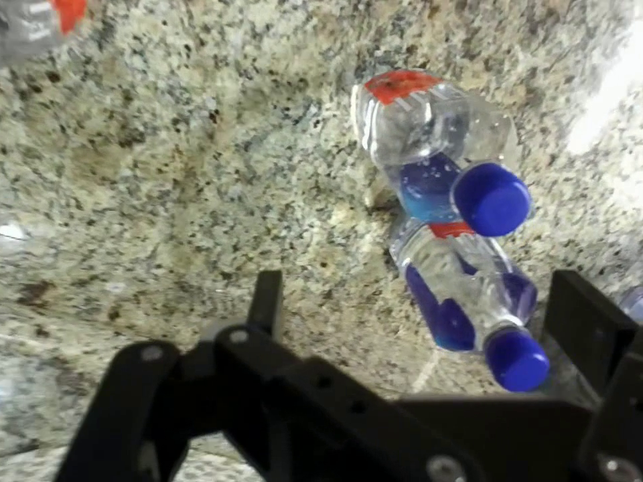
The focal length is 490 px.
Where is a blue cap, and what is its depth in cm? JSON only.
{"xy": [489, 191], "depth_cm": 21.8}
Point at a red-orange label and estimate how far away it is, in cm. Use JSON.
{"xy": [394, 84], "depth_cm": 31.2}
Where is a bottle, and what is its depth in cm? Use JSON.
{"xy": [435, 134], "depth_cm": 27.3}
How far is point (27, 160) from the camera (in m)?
0.354
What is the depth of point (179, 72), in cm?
34.1
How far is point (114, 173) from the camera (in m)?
0.367
